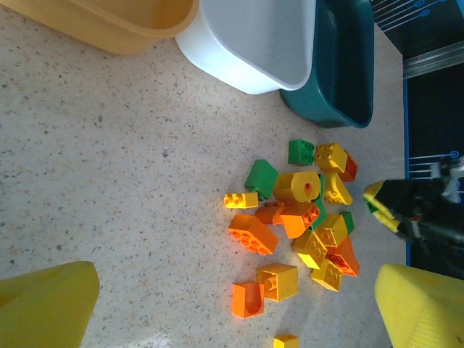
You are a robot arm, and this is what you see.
what's the forward distance to the orange brick seen at (247, 228) from the fingertips along the gripper's axis
(1) 16.9 centimeters (2) 10.3 centimeters (3) 6.3 centimeters (4) 27.7 centimeters
1

what's the forward distance to the yellow tray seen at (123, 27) from the fingertips along the gripper's axis
(1) 8.0 centimeters (2) 13.7 centimeters (3) 41.0 centimeters (4) 23.7 centimeters
2

what's the forward distance to the green brick seen at (262, 180) from the fingertips along the gripper's axis
(1) 37.6 centimeters (2) 22.5 centimeters
2

what's the forward distance to the smaller yellow brick seen at (239, 201) from the fingertips along the gripper's axis
(1) 18.0 centimeters (2) 31.5 centimeters
1

Are you pointing at the green brick seen at (262, 180) closely enough that the miss is under 5 centimeters?
(1) Yes (2) No
2

Lateral offset direction of the yellow tray relative to the TCP: left or right?
(1) right (2) left
2

Compared with the jaws, is the orange brick seen at (247, 228) on the left or the right?
(1) left (2) right
2

What's the horizontal offset of the smaller yellow brick seen at (239, 201) from the tool tip in this view, in cm?
right 0.3 centimeters

